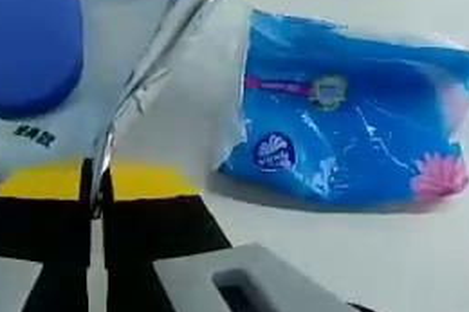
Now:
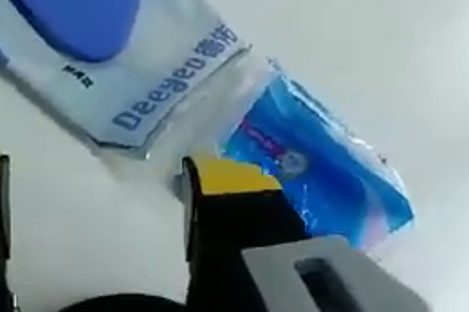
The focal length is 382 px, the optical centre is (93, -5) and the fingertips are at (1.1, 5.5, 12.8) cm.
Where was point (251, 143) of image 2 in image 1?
[274, 96]
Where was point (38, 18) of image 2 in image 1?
out of view
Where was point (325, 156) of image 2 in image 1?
[361, 61]
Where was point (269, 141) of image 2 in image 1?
[291, 84]
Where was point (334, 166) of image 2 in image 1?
[377, 66]
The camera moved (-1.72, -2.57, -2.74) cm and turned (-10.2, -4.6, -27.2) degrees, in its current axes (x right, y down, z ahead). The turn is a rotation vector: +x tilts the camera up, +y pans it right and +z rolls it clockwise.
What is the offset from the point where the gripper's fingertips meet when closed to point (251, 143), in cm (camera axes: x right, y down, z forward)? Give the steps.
Match in image 1: (274, 96)
Lens distortion: too large to triangulate
Depth by eye ≈ 16.6 cm
Right of the camera ≈ 7.8 cm
Down from the camera ≈ 7.3 cm
Offset = (right, down, depth) − fingertips = (7.8, 7.3, 16.6) − (1.1, 5.5, 12.8) = (6.7, 1.8, 3.8) cm
Is that point where the fingertips would close? no
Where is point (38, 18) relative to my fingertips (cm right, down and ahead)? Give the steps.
Match in image 1: out of view, so can't triangulate
Depth by eye ≈ 20.1 cm
Right of the camera = (x − centre x) × depth ÷ focal length = (38 − 93) × 20.1 ÷ 382 = -2.9 cm
Down from the camera = (y − centre y) × depth ÷ focal length = (18 − (-5)) × 20.1 ÷ 382 = 1.2 cm
Offset = (right, down, depth) − fingertips = (-2.9, 1.2, 20.1) − (1.1, 5.5, 12.8) = (-4.0, -4.3, 7.3) cm
Is that point where the fingertips would close? no
